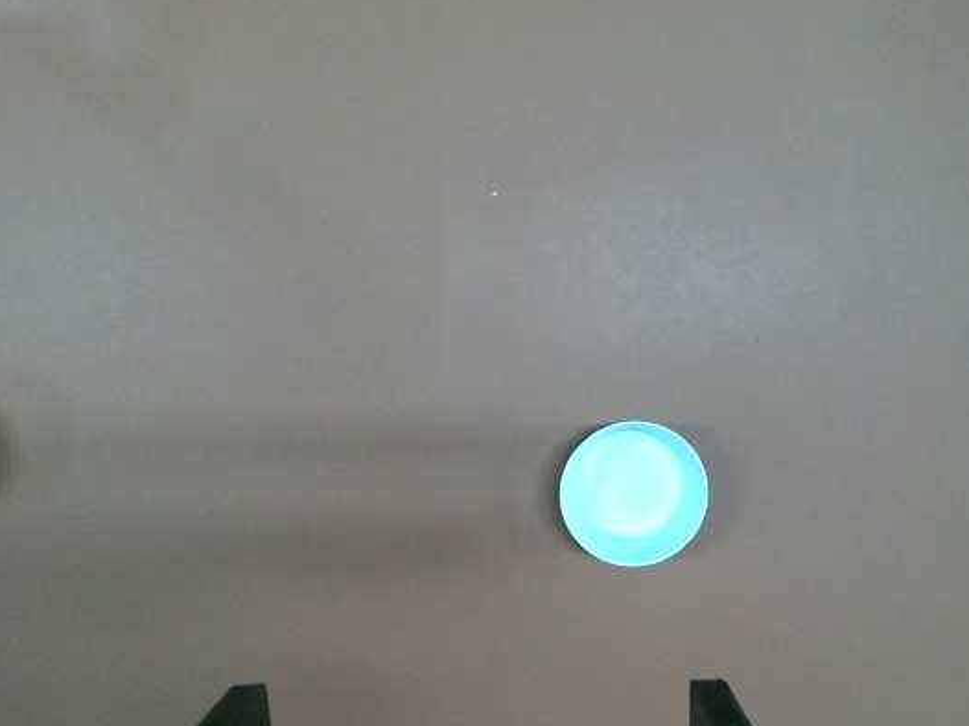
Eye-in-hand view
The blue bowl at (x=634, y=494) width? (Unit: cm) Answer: It measures about 12 cm.
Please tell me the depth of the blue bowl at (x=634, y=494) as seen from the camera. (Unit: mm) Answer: Estimated at 613 mm.
